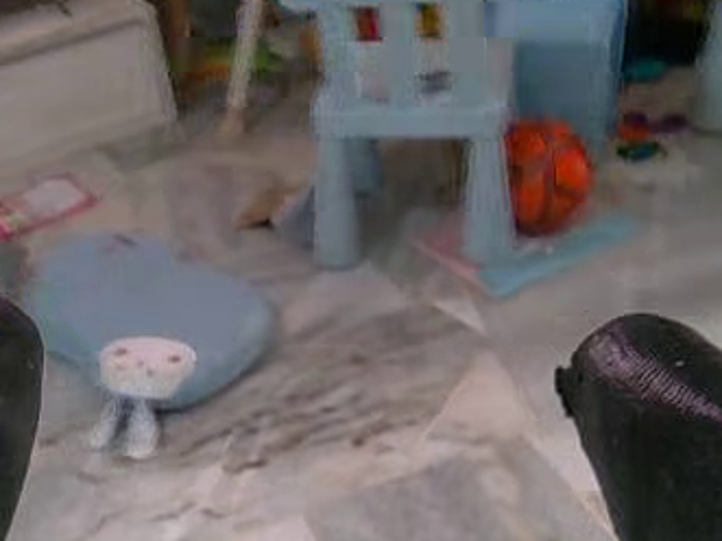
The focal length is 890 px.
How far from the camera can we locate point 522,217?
1469mm

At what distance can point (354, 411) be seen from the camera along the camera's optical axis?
1232 mm

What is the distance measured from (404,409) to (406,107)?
0.442 metres

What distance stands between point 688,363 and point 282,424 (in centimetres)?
115.1

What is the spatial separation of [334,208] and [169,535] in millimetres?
604

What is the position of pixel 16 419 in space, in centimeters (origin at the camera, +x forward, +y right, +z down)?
(8.8, -3.6, 1.6)

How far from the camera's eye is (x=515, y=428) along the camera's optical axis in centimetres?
119.0

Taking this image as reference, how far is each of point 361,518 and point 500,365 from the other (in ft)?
1.079

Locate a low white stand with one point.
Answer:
[11, 66]

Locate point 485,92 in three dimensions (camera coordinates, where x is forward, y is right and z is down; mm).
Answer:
(1329, 175, -256)

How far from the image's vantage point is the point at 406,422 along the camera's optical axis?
120.7 centimetres

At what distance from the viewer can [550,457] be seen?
114.5 cm

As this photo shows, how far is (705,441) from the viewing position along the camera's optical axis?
0.265ft

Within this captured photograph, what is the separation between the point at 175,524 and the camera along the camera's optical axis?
1085 mm

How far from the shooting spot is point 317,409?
123.9 cm
